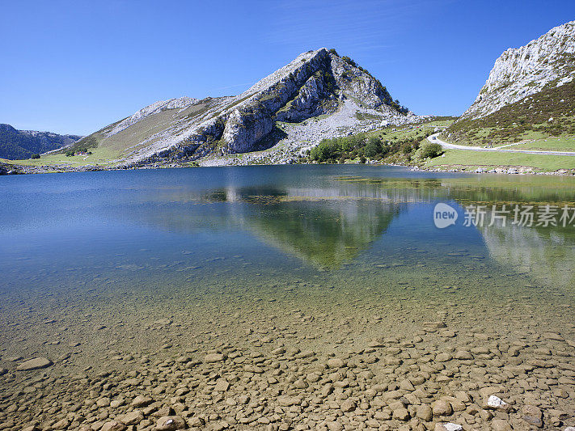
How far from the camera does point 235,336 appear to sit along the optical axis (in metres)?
9.70

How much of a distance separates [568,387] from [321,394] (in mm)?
5102

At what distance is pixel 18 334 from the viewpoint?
1033 cm

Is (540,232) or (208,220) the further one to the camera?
(208,220)

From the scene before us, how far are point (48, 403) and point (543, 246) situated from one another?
21871 mm

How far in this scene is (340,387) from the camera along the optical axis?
7.35 m

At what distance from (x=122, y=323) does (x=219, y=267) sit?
5935 mm

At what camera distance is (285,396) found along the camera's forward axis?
713 centimetres

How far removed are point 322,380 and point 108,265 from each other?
13.8 m

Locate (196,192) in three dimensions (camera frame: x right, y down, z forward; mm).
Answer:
(-14697, -3649, 55059)

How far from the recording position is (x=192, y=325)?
34.6ft

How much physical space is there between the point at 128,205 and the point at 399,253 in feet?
110

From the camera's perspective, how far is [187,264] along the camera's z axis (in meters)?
16.9

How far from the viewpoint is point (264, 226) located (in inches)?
1011

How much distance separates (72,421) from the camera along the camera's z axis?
6648 millimetres

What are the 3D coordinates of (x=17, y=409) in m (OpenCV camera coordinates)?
(-5.63, 4.05, 7.10)

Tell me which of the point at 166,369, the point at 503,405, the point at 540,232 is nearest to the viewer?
the point at 503,405

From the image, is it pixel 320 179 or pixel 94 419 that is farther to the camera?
pixel 320 179

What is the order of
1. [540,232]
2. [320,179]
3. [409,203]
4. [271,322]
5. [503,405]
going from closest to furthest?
[503,405]
[271,322]
[540,232]
[409,203]
[320,179]

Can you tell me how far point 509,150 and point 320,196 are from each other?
5154cm

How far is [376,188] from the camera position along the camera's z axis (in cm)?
4924

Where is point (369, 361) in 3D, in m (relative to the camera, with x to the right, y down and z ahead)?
(2.00, 3.56, 8.22)

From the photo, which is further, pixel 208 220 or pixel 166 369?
pixel 208 220
